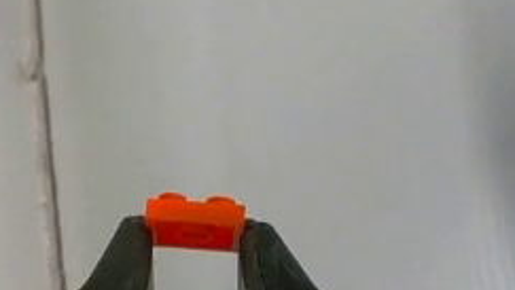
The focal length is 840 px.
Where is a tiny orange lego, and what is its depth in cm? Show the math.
Position in the image: (196, 221)
Edge pixels: (144, 218), (244, 225)
Span in pixels = √((244 − 144)² + (225 − 218)²) = 100 px
True span ≈ 1.6 cm
Depth = focal length × true span ÷ span in pixels = 840 × 1.6 ÷ 100 = 13.4 cm
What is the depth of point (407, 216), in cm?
27.4
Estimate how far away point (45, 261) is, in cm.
42.0
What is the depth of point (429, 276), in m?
0.269
